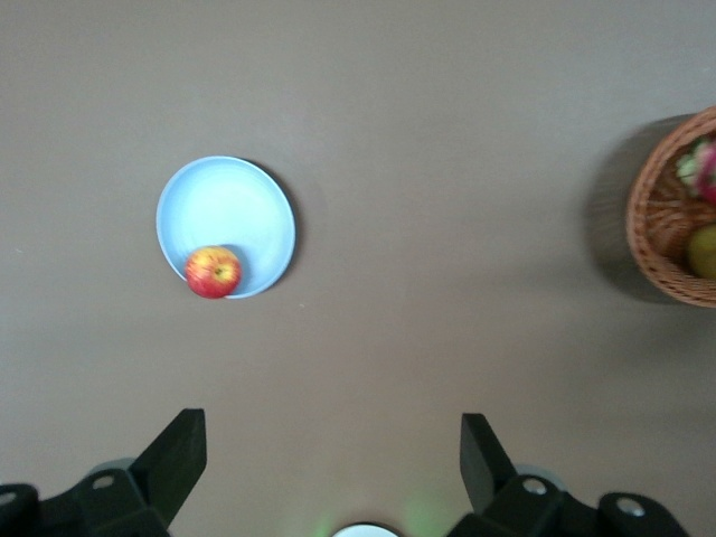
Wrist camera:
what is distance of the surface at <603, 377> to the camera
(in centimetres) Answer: Depth: 62.7 centimeters.
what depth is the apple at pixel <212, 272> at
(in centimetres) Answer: Approximately 58.6 centimeters.
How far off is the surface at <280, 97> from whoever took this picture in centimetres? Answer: Close to 58.4 centimeters.
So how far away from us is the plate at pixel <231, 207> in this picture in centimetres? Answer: About 61.6 centimeters.
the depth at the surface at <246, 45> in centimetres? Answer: The surface at <246, 45> sits about 57.4 centimeters away.
